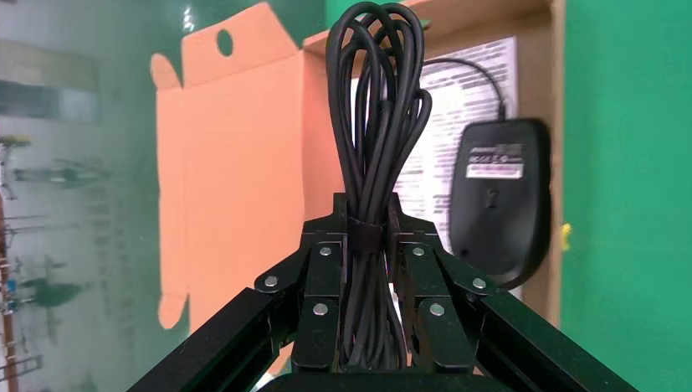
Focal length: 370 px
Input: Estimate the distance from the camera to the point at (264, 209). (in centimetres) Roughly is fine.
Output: 35 cm.
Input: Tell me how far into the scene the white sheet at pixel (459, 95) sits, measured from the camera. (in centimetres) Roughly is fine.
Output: 24 cm.
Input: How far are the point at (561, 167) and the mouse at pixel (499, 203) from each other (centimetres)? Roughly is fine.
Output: 4 cm.
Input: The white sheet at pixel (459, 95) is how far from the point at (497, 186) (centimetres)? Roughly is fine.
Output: 7 cm.
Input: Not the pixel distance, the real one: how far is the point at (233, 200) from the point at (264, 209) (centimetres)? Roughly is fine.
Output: 5 cm.
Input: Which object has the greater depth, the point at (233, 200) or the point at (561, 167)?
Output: The point at (233, 200).
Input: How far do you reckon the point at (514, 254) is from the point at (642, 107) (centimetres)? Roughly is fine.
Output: 10 cm.
